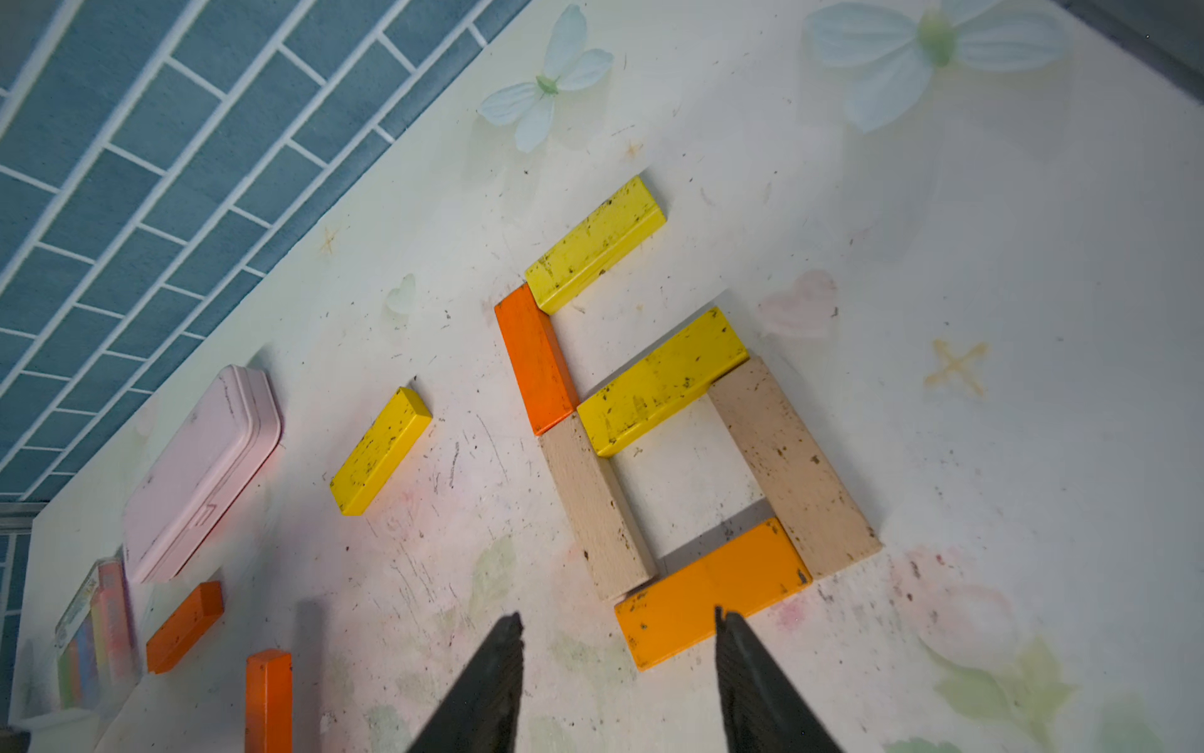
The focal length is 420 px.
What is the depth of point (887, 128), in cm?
21.0
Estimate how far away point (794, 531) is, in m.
0.178
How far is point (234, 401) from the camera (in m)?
0.371
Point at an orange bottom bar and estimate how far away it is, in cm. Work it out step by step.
Location: (710, 593)
Edges: (627, 640), (794, 549)
Size in the image = √((794 − 627)² + (640 − 549)²) = 190 px
Actual size ≈ 8.6 cm
Distance = focal length × actual size ÷ size in the image = 420 × 8.6 ÷ 190 = 19.0 cm
